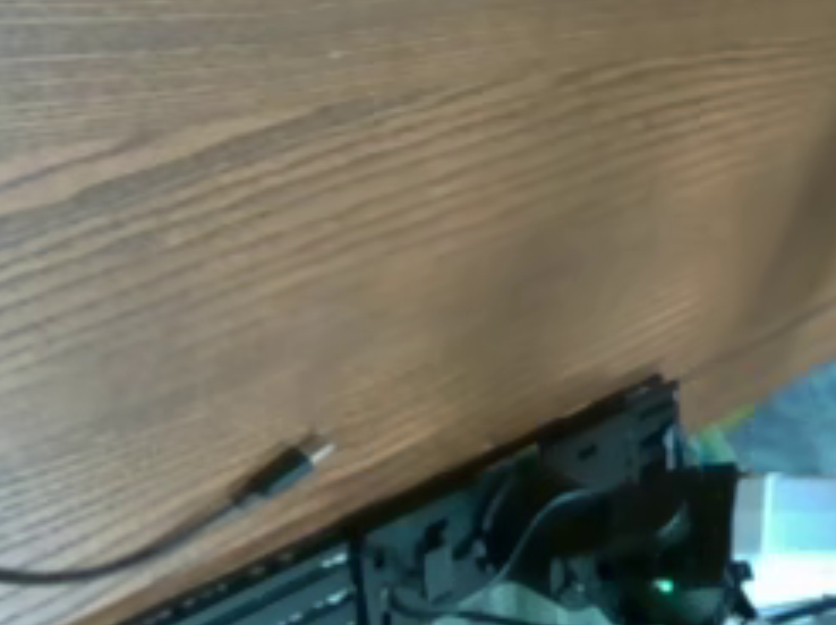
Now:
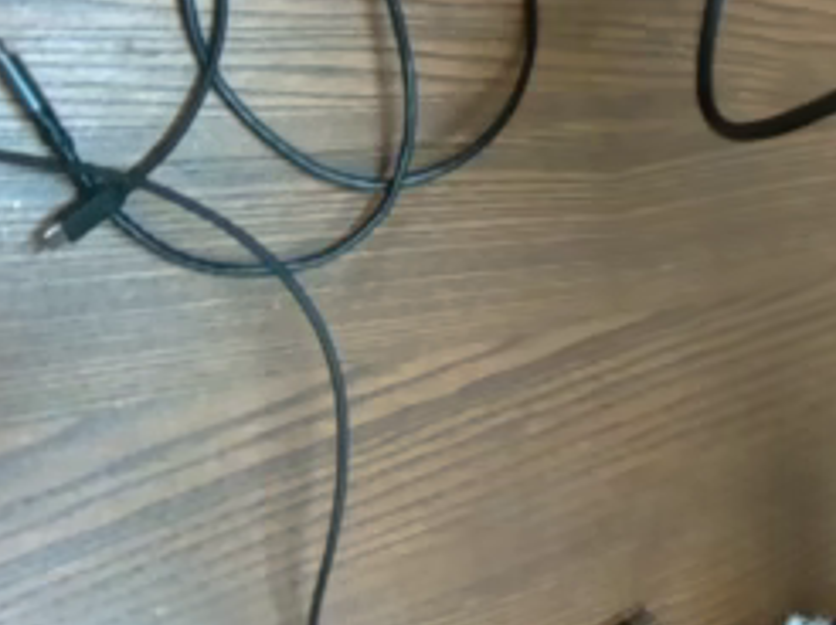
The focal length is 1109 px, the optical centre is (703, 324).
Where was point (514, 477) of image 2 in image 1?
[150, 296]
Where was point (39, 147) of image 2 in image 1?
out of view
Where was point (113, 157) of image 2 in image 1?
out of view
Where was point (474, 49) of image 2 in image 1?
out of view
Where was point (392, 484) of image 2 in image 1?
out of view
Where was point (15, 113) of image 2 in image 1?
out of view
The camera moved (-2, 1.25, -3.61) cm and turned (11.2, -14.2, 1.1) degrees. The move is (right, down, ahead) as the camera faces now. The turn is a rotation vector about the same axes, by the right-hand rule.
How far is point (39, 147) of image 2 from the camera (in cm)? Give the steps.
Same point in image 1: out of view, so can't triangulate
Depth ≈ 39.2 cm
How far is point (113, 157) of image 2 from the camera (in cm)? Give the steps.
Same point in image 1: out of view, so can't triangulate
Depth ≈ 40.7 cm
